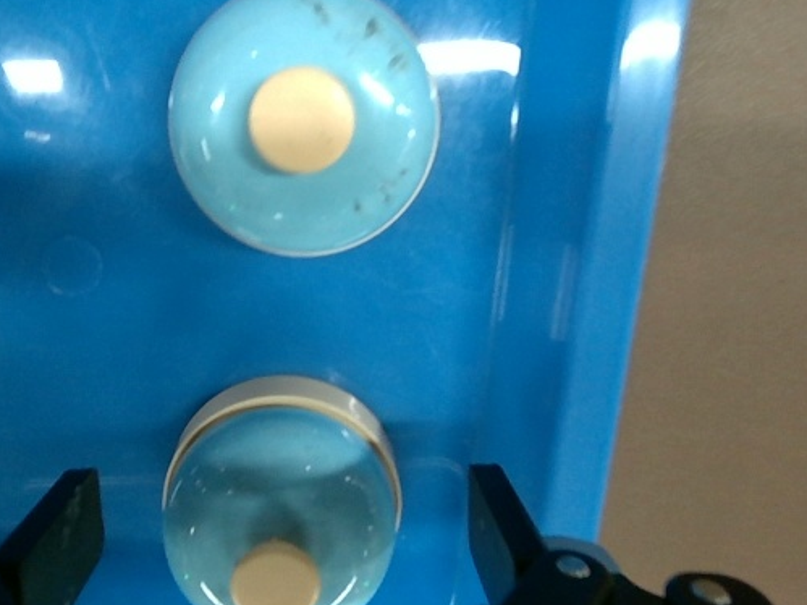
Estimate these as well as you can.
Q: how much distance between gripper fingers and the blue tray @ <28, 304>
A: My estimate: 0.082 meters.
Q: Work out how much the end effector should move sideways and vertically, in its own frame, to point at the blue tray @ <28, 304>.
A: Go 0.069 meters to the left and 0.044 meters up.
